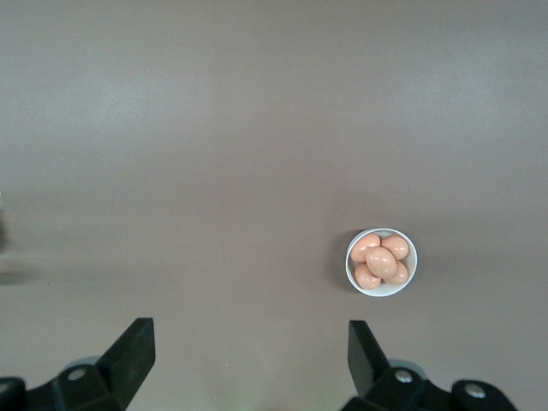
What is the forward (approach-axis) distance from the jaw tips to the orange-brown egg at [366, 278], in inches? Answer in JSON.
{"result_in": 14.6}
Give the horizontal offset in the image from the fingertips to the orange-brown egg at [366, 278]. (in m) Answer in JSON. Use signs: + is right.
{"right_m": 0.162}
